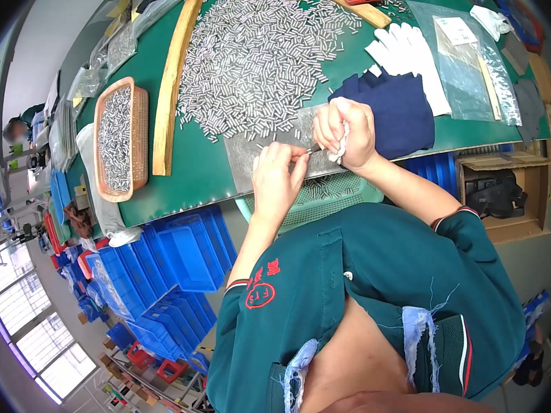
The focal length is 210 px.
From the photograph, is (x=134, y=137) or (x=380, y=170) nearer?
(x=380, y=170)

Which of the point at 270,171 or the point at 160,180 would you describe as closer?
the point at 270,171

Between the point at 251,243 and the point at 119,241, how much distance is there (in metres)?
0.481

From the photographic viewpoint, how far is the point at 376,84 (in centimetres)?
24.9

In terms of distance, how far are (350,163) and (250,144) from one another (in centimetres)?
17.9

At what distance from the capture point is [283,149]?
0.959ft

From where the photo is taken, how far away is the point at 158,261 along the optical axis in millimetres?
1076

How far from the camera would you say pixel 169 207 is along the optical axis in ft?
1.445

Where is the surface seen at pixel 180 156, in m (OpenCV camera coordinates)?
(-0.199, -0.106, 0.403)

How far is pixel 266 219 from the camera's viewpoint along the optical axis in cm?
31.0

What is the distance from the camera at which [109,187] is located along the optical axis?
0.453 metres

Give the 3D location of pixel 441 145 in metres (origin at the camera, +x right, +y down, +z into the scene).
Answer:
(0.268, -0.101, 0.252)

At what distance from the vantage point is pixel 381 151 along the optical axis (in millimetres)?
266

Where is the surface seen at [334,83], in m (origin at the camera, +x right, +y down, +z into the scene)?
(0.093, -0.197, 0.285)

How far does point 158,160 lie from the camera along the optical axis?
0.393 meters

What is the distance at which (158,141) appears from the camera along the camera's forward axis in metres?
0.383

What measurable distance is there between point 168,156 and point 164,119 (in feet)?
0.268

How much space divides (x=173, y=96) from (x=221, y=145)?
0.533ft

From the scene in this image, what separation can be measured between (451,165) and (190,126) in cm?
66.1

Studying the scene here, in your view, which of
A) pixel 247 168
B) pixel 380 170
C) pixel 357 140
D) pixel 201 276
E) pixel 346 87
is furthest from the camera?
pixel 201 276

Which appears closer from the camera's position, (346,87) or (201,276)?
(346,87)

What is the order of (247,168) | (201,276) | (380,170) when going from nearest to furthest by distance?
(380,170) < (247,168) < (201,276)

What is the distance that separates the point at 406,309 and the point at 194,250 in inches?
43.31
